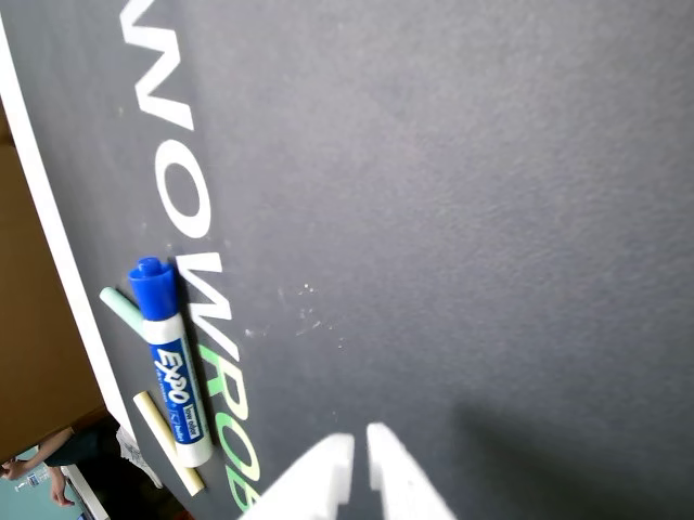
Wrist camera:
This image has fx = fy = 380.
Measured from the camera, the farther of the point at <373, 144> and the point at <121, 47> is the point at <121, 47>.
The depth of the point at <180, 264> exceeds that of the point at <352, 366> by 0.056 m.
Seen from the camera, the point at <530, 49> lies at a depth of 0.061 m.
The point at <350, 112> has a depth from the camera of 0.087 m.
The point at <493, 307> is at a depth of 0.080 m.
